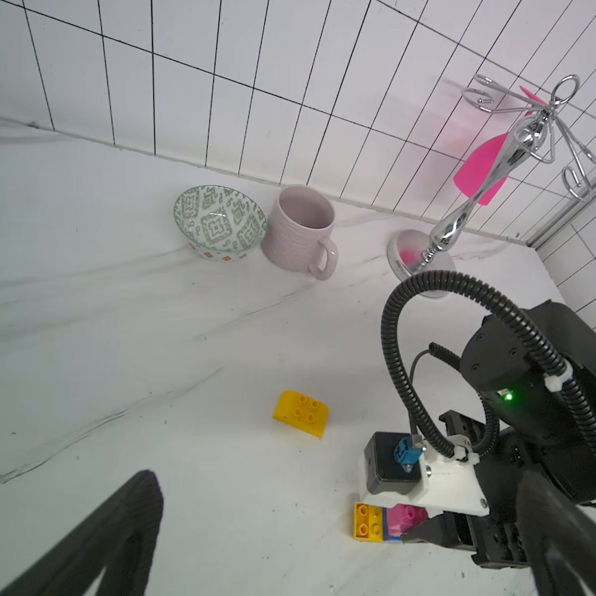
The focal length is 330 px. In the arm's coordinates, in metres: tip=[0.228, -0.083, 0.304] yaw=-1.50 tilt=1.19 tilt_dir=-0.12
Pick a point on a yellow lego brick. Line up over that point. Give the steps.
Yellow lego brick: pixel (304, 412)
Where the gripper would land: (205, 557)
Offset right in the picture ≈ 0.077 m
Offset up in the picture ≈ 0.128 m
Picture right, in the arm's axes = (cos(yaw), sin(yaw)) = (cos(-1.50), sin(-1.50)) = (0.071, -0.997)
Picture up, in the arm's axes = (-sin(yaw), cos(yaw)) = (0.997, 0.071)
Move = offset right × picture right + offset up × picture up = 0.077 × (0.071, -0.997) + 0.128 × (0.997, 0.071) = (0.133, -0.068) m
Goal = tip + move = (0.228, -0.083) + (0.133, -0.068) = (0.361, -0.151) m
Distance to move = √(0.133² + (-0.068)²) = 0.149 m
Lined up before the move (within 0.02 m)? 0.149 ≥ 0.02, so no
